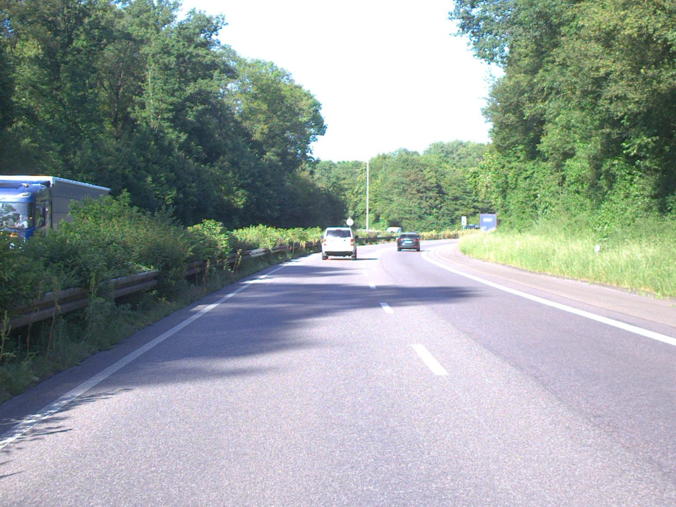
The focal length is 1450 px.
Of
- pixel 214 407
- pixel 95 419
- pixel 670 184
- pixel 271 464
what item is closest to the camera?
pixel 271 464

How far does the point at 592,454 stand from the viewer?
10.2 metres

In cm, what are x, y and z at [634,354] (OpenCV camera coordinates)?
(372, 126, 1821)

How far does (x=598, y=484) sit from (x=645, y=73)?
113 feet

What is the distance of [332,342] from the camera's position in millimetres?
19874

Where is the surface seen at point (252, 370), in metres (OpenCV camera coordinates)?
(-0.94, 1.28, 16.02)

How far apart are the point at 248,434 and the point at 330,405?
2006 millimetres

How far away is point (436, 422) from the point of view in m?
11.8

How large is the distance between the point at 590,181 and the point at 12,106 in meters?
29.5

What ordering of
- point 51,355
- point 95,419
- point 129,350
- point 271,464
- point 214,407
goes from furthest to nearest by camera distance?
1. point 129,350
2. point 51,355
3. point 214,407
4. point 95,419
5. point 271,464

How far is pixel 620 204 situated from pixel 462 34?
20.2m

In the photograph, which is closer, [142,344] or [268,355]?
[268,355]

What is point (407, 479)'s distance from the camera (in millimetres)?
8952

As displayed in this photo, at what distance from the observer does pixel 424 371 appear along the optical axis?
15867 mm

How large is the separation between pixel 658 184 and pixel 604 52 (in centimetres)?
595

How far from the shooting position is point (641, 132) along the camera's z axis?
5360 centimetres

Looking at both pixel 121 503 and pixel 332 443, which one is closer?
pixel 121 503

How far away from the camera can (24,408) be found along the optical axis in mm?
12485

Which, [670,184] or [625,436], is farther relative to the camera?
[670,184]

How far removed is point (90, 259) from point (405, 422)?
28.8ft

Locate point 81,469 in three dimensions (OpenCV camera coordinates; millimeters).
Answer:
(-1644, 1374, 9321)

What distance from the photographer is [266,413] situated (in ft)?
39.9

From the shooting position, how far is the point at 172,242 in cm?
2909
